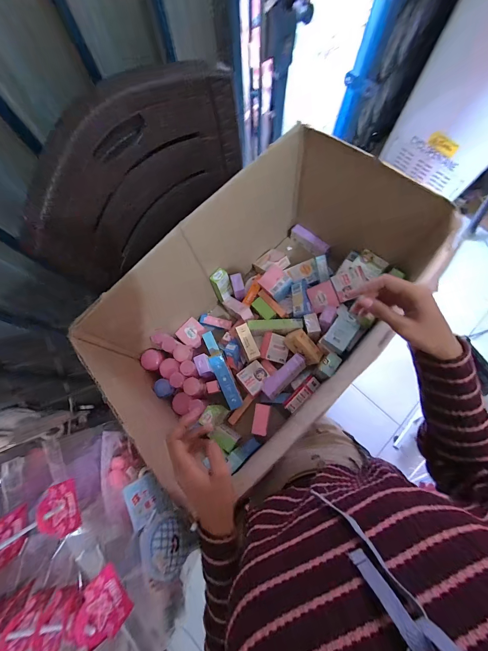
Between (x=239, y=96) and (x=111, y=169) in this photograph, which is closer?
(x=111, y=169)

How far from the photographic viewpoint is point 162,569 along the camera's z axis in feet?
0.979

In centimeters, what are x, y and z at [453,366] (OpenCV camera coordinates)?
(22.1, 4.3, 28.6)

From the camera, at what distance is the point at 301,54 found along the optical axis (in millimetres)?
1759

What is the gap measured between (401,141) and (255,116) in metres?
0.995

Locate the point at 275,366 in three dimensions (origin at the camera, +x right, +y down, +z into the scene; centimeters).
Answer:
(7.3, 9.4, 63.0)

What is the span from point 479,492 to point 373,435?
102.8cm

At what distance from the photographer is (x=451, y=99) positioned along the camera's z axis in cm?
108.7

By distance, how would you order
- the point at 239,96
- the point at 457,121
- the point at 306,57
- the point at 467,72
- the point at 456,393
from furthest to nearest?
the point at 306,57, the point at 457,121, the point at 467,72, the point at 239,96, the point at 456,393

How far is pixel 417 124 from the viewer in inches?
48.44

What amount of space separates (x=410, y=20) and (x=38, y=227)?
1383 mm

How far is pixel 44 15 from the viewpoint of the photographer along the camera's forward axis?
357mm

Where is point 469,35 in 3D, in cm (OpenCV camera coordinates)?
(78.2, -100.1, 94.0)

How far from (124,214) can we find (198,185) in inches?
6.46

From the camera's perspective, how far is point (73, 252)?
396 millimetres

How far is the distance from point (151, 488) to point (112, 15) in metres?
0.707

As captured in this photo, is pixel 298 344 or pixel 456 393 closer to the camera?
pixel 456 393

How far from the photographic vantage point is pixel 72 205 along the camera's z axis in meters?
0.375

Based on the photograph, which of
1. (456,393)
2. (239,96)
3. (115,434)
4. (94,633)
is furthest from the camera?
(239,96)

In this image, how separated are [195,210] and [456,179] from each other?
4.627ft

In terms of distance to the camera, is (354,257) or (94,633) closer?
(94,633)

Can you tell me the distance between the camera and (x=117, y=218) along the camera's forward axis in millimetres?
445

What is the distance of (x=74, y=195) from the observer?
0.373 meters
